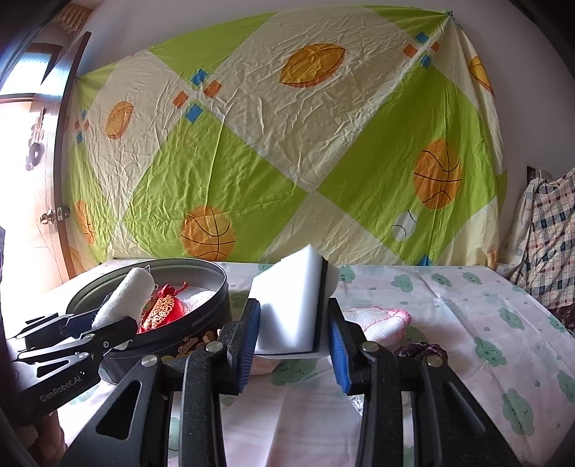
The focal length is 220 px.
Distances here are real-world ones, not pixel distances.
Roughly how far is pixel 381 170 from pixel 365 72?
0.23 metres

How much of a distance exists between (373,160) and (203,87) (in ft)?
1.40

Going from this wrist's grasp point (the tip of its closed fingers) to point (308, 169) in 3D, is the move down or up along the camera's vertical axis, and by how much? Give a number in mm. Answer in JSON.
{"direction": "up", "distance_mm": 194}

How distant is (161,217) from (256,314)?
51.5cm

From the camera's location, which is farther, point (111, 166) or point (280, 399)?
point (111, 166)

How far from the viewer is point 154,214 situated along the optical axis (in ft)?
1.64

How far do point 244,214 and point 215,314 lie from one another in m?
0.28

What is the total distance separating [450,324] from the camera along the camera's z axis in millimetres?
245

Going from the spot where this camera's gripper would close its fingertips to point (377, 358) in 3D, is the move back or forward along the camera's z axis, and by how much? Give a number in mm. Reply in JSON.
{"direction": "back", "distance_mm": 62}

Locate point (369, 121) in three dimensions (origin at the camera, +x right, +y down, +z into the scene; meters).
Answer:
(0.161, -0.256, 0.376)

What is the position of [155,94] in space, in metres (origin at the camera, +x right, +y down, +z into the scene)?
(-0.357, -0.406, 0.399)

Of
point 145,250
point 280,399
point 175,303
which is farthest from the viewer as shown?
point 145,250

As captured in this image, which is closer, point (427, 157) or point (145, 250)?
point (427, 157)

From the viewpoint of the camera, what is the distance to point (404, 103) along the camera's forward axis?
353mm

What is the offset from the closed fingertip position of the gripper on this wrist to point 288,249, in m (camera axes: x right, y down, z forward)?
(-0.005, -0.032, 0.382)

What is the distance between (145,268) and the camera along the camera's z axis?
36.8 cm

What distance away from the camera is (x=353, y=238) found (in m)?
0.48

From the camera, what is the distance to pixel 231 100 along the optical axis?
0.39 meters

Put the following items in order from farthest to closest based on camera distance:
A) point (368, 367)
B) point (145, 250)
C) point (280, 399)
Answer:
1. point (145, 250)
2. point (280, 399)
3. point (368, 367)

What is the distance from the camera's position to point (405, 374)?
6.3 centimetres

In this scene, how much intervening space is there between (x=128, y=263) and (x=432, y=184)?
86.4 centimetres

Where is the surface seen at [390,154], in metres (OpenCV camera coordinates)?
(0.216, -0.200, 0.410)

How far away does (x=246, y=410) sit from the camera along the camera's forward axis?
15.9 centimetres

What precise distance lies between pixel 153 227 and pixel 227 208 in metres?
0.23

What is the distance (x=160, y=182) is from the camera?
469 millimetres

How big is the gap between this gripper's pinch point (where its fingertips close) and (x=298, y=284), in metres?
0.03

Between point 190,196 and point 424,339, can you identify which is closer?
point 424,339
